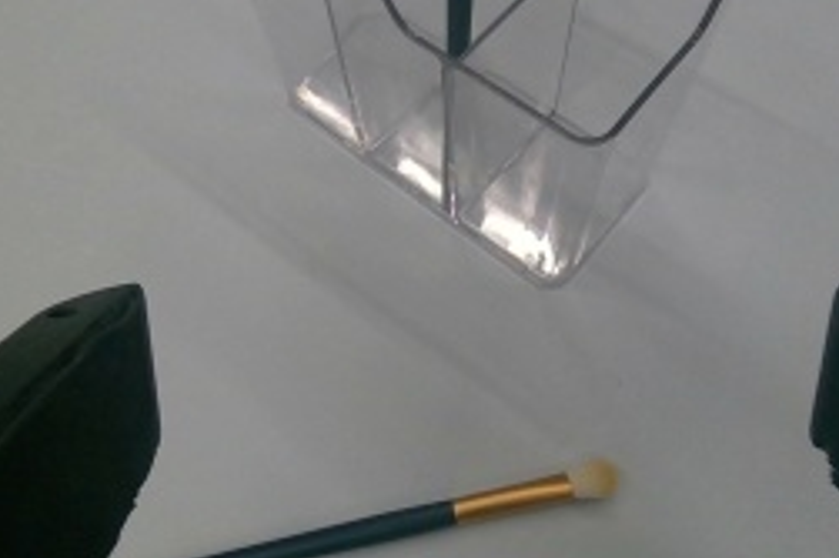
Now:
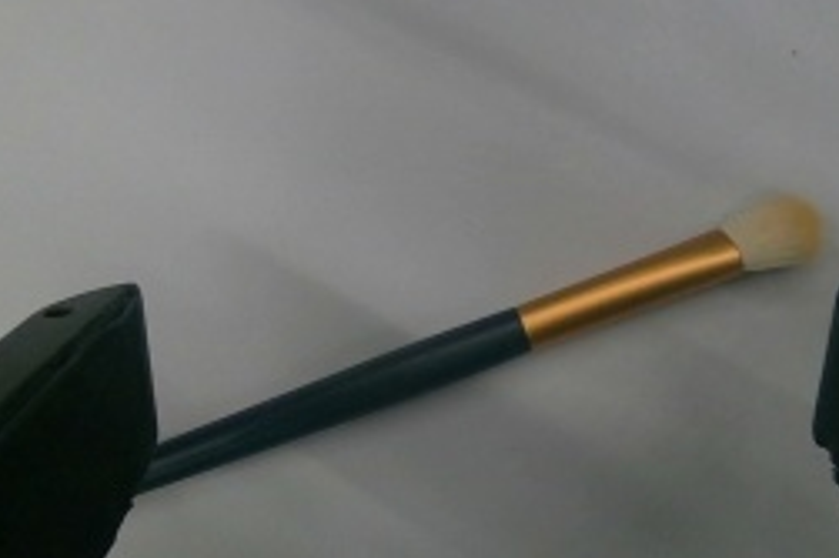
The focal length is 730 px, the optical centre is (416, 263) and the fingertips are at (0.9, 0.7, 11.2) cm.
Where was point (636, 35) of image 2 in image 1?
[537, 360]
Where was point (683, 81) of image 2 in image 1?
[558, 388]
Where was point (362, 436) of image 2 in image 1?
out of view
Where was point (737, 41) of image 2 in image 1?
[590, 371]
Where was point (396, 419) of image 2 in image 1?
[359, 557]
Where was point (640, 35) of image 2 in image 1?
[539, 360]
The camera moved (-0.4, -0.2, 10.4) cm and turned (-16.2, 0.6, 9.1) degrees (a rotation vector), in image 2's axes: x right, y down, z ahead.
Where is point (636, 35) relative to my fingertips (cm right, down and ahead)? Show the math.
Match in image 1: (537, 360)
Lens distortion: small
With the camera's turn undone = (537, 360) rotated by (16.2, -0.6, -9.1) degrees = (527, 133)
Shift in x = 527 − 636 = -109 px
Pixels from centre = 527 − 416 = 111 px
Depth = (focal length × move right − pixels from centre × move ahead) / shift = (730 × (-0.4) − 111 × 10.4) / (-109) = (-292 − 1154.4) / (-109) = -1446.4 / (-109) = 13.3 cm
Right of the camera = (x − centre x) × depth / focal length = (636 − 416) × 13.3 / 730 = 4.0 cm
Down from the camera = (y − centre y) × depth / focal length = (35 − 263) × 13.3 / 730 = -4.2 cm
Offset = (right, down, depth) − fingertips = (4.0, -4.2, 13.3) − (0.9, 0.7, 11.2) = (3.1, -4.9, 2.1) cm
Between the fingers? no
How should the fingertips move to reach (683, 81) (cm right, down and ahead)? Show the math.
Match in image 1: (558, 388)
Lens distortion: small
With the camera's turn undone = (558, 388) rotated by (16.2, -0.6, -9.1) degrees = (551, 158)
Shift in x = 551 − 683 = -132 px
Pixels from centre = 551 − 416 = 135 px
Depth = (focal length × move right − pixels from centre × move ahead) / shift = (730 × (-0.4) − 135 × 10.4) / (-132) = (-292 − 1404) / (-132) = -1696 / (-132) = 12.8 cm
Right of the camera = (x − centre x) × depth / focal length = (683 − 416) × 12.8 / 730 = 4.7 cm
Down from the camera = (y − centre y) × depth / focal length = (81 − 263) × 12.8 / 730 = -3.2 cm
Offset = (right, down, depth) − fingertips = (4.7, -3.2, 12.8) − (0.9, 0.7, 11.2) = (3.8, -3.9, 1.6) cm
Between the fingers? no
